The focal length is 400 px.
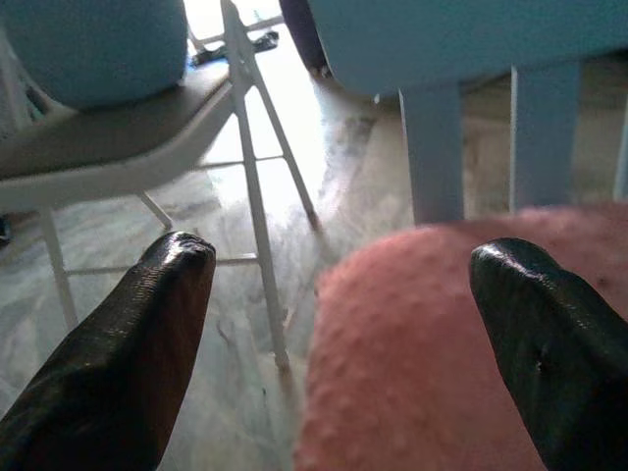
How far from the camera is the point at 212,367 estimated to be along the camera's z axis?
0.702 meters

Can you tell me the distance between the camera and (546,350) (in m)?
0.069

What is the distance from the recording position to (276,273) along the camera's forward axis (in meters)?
0.828

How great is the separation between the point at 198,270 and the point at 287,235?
0.806m

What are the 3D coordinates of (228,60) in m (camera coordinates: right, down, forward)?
(-0.131, -0.255, 0.577)

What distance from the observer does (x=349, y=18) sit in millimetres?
271

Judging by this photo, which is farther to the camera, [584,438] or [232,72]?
[232,72]

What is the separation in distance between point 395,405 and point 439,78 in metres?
0.223

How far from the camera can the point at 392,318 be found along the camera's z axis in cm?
24.4

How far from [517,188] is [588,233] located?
8.1 centimetres

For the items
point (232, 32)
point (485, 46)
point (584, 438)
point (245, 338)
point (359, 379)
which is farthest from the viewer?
point (245, 338)

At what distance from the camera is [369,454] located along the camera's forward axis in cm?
19.9

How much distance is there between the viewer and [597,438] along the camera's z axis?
5.9cm

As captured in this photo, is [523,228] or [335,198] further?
[335,198]

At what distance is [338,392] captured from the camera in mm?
227

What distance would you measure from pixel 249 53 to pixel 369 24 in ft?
1.352

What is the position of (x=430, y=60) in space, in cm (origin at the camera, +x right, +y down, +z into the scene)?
(7.9, -12.5, 28.2)

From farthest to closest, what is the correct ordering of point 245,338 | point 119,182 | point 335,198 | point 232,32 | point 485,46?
point 335,198
point 245,338
point 232,32
point 119,182
point 485,46

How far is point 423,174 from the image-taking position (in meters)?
0.327

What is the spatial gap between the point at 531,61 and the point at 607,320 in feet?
0.909

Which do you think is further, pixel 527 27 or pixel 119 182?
pixel 119 182

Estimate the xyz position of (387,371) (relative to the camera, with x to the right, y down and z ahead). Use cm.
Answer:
(3.8, 7.5, 22.2)

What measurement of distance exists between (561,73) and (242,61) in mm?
475
